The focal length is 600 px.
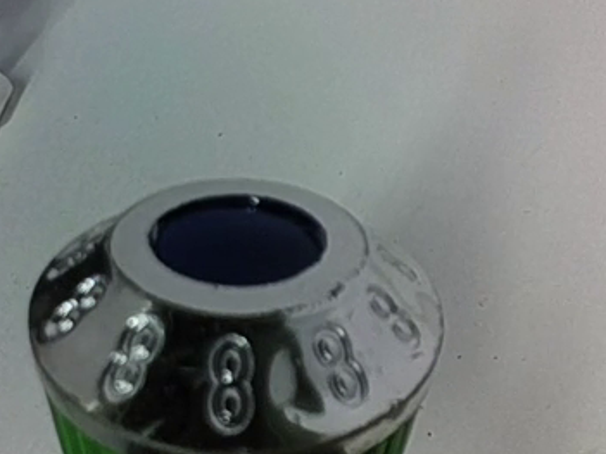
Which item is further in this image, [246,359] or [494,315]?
[494,315]

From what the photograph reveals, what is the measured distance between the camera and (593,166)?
1.008 ft

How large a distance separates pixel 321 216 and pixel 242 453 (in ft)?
0.099

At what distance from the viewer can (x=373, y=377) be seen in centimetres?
5.6

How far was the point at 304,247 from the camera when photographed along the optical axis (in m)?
0.066

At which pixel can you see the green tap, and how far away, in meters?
(232, 399), 0.048 meters

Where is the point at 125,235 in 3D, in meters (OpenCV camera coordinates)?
(-0.018, 0.001, 0.060)

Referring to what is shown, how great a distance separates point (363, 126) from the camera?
328 millimetres

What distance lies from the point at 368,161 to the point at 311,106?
0.159 ft

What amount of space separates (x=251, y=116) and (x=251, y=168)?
34mm

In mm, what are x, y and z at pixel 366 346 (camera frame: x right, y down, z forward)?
(6, 11, 57)

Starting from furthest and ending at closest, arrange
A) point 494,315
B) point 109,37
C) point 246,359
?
point 109,37 > point 494,315 > point 246,359

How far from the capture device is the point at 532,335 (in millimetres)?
275

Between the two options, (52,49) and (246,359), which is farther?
(52,49)

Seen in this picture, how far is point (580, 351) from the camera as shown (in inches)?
10.59

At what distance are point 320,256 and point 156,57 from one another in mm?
332

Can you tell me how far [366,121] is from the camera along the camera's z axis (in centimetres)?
32.9

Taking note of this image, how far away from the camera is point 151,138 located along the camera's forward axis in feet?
1.102
